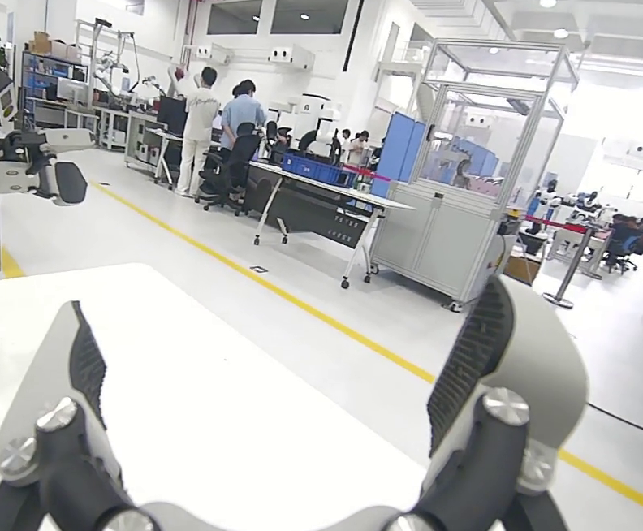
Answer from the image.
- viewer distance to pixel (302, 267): 3.42 metres
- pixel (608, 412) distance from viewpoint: 2.34 metres
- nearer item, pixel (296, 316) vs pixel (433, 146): pixel (296, 316)
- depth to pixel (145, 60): 6.33 metres
